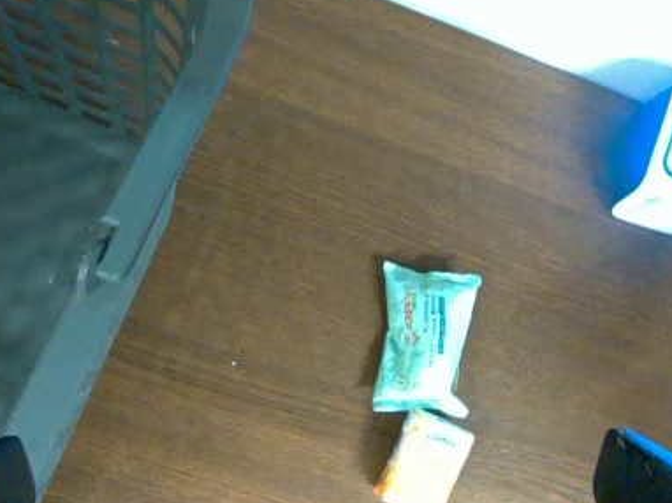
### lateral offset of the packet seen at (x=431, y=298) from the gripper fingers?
right: 9.7 cm

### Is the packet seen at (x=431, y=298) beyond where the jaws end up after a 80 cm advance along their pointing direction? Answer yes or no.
no

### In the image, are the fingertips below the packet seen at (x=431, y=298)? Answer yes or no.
yes

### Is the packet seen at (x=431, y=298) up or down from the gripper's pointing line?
down

